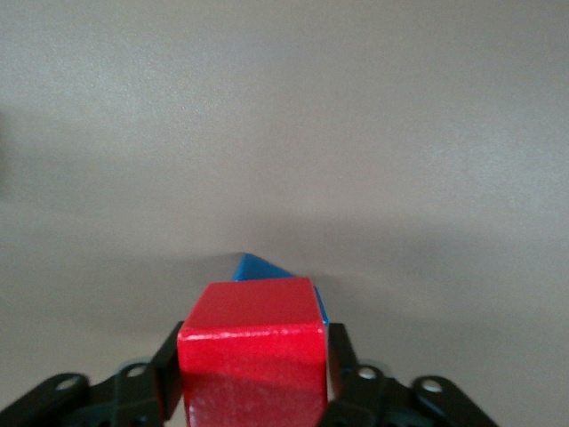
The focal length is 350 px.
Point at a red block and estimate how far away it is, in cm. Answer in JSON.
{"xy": [252, 338], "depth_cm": 12.1}
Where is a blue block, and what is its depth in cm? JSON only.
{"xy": [253, 267], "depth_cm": 20.2}
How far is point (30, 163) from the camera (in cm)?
19.7
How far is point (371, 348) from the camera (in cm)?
22.1
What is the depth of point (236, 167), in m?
0.20
